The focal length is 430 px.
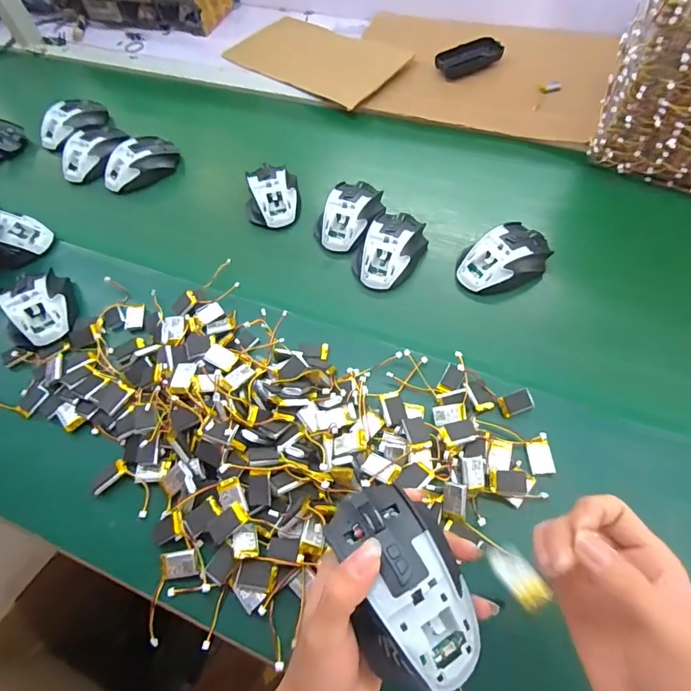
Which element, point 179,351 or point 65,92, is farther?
point 65,92

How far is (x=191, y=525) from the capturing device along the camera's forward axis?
38.1 cm

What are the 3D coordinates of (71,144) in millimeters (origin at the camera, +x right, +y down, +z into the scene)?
(-426, -313, 671)

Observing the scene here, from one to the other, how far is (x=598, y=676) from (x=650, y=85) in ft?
1.984

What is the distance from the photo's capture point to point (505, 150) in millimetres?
684

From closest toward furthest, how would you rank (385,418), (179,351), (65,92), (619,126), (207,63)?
(385,418)
(179,351)
(619,126)
(207,63)
(65,92)

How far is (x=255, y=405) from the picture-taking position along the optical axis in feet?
1.362

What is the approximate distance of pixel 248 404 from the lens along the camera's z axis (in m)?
0.411

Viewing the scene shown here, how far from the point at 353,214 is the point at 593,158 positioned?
14.07 inches

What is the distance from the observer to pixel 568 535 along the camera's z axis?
241 mm

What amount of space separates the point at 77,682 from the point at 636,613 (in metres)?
0.995

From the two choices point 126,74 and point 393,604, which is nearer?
point 393,604

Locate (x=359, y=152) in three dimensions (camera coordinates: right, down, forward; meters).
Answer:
(0.024, -0.330, 0.726)

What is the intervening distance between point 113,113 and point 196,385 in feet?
2.576

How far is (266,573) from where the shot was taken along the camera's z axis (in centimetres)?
36.0

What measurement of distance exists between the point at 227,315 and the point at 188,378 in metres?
0.102

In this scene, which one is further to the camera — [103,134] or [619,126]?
[103,134]

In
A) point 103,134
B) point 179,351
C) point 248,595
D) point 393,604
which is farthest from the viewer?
point 103,134

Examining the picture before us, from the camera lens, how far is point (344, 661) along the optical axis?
24.8 cm

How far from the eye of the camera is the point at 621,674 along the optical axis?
238 millimetres

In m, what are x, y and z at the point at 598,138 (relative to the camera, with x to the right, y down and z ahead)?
(0.338, -0.277, 0.563)

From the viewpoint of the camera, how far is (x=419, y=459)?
1.272 ft

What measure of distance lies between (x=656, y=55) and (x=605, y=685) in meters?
0.615
